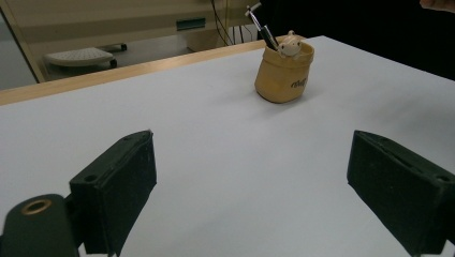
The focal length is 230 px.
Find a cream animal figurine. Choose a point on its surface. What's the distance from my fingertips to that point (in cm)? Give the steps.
Where the fingertips would meet: pixel (247, 143), depth ≈ 11.4 cm
Cream animal figurine: pixel (290, 45), depth ≈ 30.9 cm
Forward = object depth - fingertip depth = 30.9 - 11.4 = 19.5 cm
Right of the fingertips ≈ 7.3 cm
Down from the fingertips ≈ -11.8 cm
Distance = √(forward² + right² + down²) = √(19.5² + 7.3² + (-11.8)²) = 23.9 cm
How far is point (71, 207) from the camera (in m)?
0.06
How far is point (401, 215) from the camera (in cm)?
7.0
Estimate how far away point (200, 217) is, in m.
0.21
